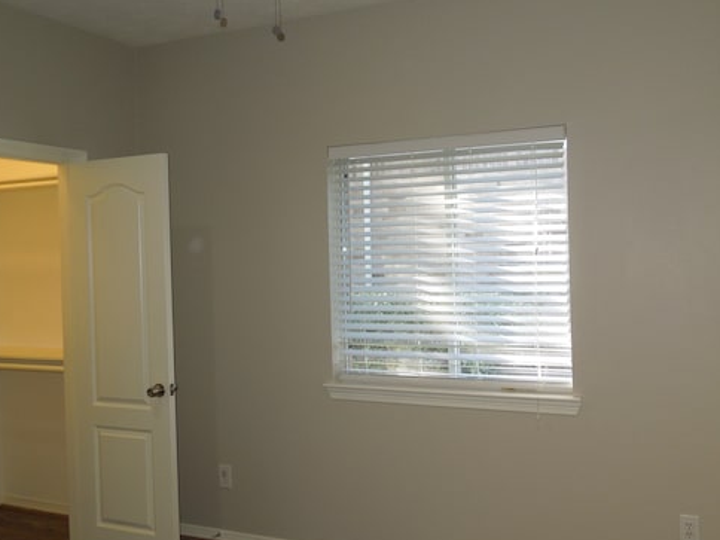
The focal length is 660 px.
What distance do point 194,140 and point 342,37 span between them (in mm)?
1067

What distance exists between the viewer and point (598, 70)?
285cm

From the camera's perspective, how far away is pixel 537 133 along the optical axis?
2.99m

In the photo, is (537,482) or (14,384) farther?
(14,384)

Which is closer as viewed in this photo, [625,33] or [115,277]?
[625,33]

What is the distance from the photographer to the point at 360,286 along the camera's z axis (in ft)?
11.3

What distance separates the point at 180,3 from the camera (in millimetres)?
3293

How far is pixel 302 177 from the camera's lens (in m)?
3.52

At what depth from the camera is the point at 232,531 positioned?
149 inches

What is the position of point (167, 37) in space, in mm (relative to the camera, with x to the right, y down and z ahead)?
(-1097, -1327, 3816)

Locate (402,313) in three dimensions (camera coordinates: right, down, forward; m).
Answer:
(0.22, 0.22, 3.37)

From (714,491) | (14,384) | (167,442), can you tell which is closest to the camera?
(714,491)

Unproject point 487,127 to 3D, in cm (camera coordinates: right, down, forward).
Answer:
(60, -68, 309)

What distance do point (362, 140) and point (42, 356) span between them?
2.48m

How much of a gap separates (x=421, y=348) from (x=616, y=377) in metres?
0.95

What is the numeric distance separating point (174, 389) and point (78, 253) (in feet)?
2.98

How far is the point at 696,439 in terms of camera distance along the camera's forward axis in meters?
2.72

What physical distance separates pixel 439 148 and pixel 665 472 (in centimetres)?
177

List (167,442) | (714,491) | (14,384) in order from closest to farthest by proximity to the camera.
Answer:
(714,491)
(167,442)
(14,384)

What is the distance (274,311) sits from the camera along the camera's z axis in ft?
11.9

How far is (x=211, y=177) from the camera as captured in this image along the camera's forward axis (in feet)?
12.4

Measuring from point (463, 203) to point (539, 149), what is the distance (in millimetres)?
435

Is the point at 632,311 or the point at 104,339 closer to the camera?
the point at 632,311
